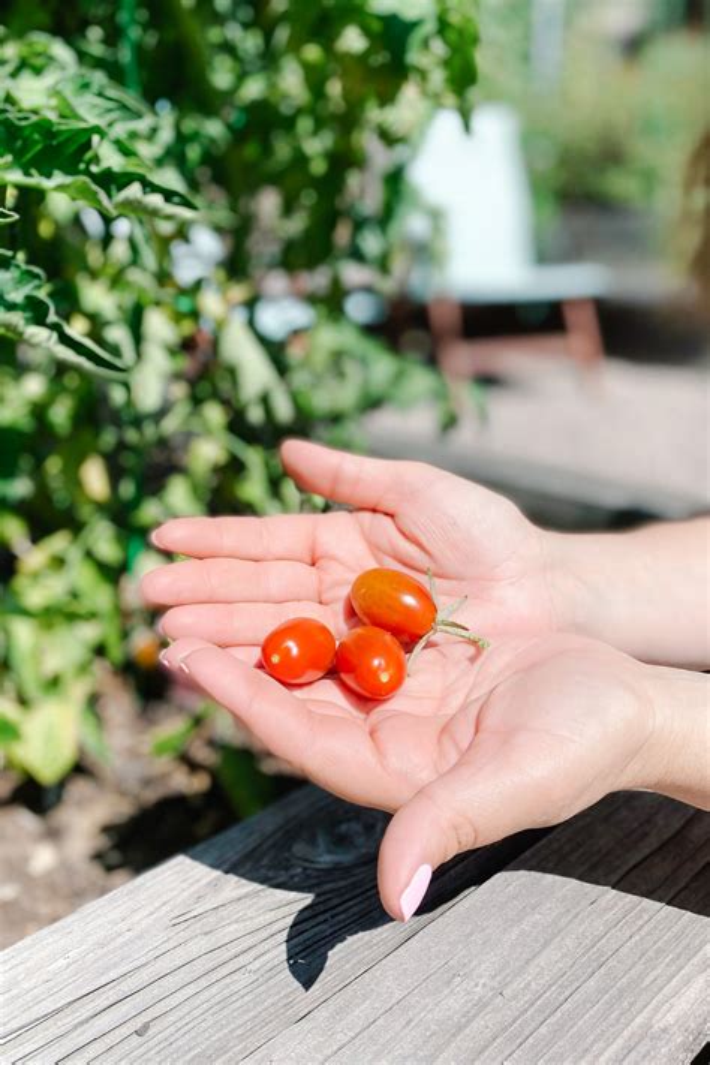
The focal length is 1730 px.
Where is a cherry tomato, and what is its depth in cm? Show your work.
Pixel: (393, 602)
Edges: (354, 581), (433, 623)
Apparent size = √((433 - 354)² + (623 - 581)²) = 89 px
True size ≈ 2.9 cm
Depth = focal length · true size / apparent size = 1730 · 2.9 / 89 = 56.4 cm
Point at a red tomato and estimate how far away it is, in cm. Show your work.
Pixel: (372, 662)
Edges: (348, 632), (394, 691)
Apparent size = √((394 - 348)² + (691 - 632)²) = 75 px
True size ≈ 2.3 cm
Depth = focal length · true size / apparent size = 1730 · 2.3 / 75 = 53.1 cm
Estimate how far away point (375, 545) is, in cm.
59.8
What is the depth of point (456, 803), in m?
0.441
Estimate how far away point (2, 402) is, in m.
0.722
